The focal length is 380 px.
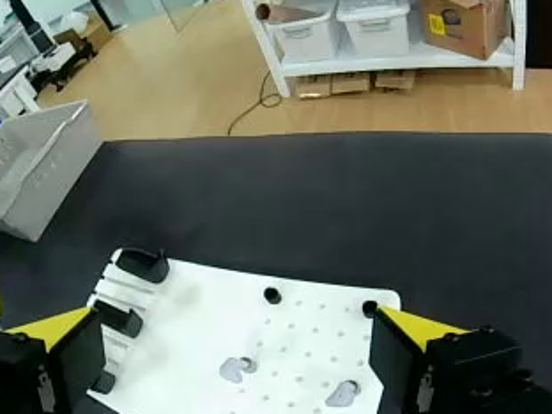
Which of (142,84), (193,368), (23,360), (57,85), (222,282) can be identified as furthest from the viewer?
(57,85)

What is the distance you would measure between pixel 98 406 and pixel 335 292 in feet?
0.78

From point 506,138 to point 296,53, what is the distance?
1473mm

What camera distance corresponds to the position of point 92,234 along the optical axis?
43.4 cm

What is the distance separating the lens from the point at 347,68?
5.215ft

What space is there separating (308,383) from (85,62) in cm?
420.0

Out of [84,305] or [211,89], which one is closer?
[84,305]

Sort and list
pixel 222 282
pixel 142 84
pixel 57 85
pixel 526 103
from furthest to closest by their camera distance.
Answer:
pixel 57 85 → pixel 142 84 → pixel 526 103 → pixel 222 282

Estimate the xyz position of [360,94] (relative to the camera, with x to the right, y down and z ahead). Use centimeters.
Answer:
(39.8, -52.0, 166.8)

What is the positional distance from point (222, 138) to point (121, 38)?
12.989 feet

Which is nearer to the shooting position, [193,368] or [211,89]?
[193,368]

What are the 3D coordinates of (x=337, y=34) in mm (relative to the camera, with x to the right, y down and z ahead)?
(289, -781, 1567)

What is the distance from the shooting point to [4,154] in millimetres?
651

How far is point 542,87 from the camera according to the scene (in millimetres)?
1312

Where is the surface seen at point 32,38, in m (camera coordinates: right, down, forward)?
(-2.720, -1.879, 3.244)

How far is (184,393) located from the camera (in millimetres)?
265

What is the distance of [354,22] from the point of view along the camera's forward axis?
1386 millimetres

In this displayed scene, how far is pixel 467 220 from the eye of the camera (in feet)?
0.95

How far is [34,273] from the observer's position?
0.42 metres

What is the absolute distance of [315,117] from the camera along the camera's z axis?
5.446ft

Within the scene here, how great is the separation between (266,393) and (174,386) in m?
0.08

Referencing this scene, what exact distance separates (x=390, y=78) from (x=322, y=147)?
1383 millimetres

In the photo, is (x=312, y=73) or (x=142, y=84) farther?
(x=142, y=84)
